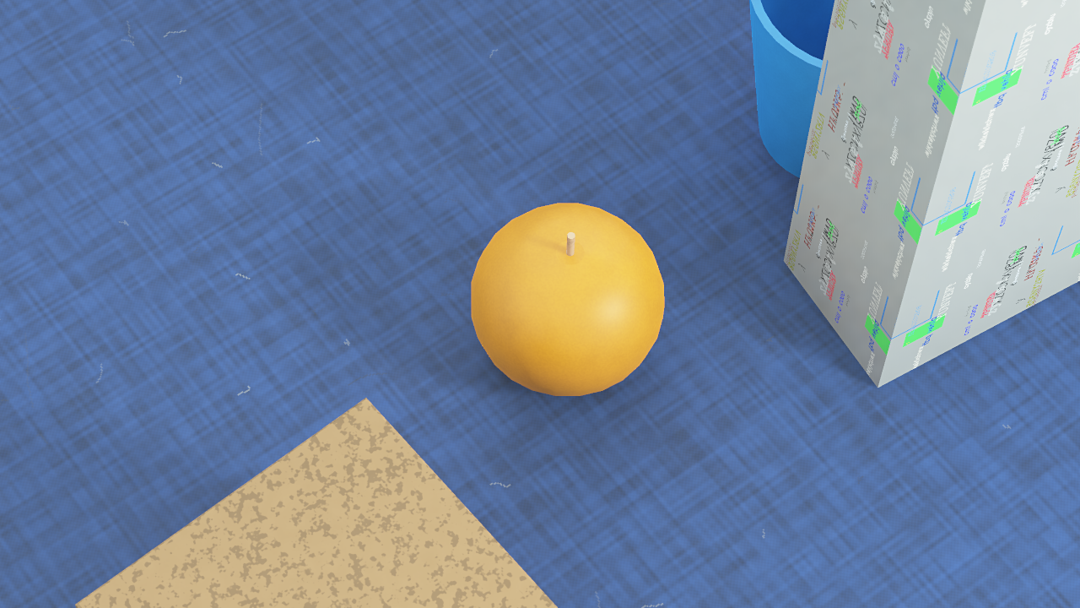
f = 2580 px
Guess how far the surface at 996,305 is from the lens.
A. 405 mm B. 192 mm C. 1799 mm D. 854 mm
D. 854 mm
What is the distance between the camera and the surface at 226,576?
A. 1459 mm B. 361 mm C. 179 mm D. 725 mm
D. 725 mm
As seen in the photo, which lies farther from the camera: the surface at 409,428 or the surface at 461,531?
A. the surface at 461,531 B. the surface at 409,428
B. the surface at 409,428
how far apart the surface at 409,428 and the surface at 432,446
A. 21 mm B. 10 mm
B. 10 mm
